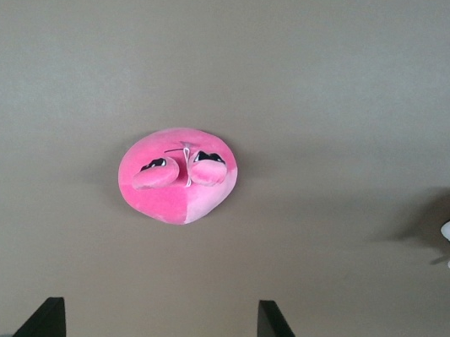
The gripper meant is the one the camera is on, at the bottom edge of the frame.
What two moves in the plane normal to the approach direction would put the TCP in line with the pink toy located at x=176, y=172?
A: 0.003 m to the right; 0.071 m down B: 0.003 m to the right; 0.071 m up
B

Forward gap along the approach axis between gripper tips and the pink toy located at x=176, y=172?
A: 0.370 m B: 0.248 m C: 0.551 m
B

